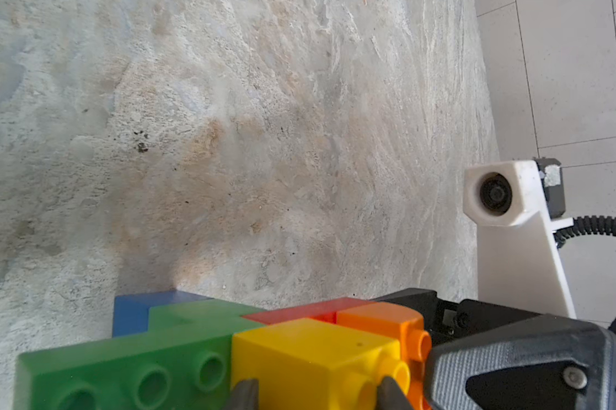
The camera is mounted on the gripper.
Input: Sideways distance, fingertips to the long green brick at (108, 397)? Reply in plain English.
Output: About 0.044 m left.
Input: How far must the jaws travel forward to reach the level of the orange brick at (388, 319)? Reply in plain English.
Output: 0.024 m or so.
Input: What distance is the yellow brick at (318, 365) from the robot's fingertips? Reply in plain English.
Output: Around 0.021 m, I'd say.
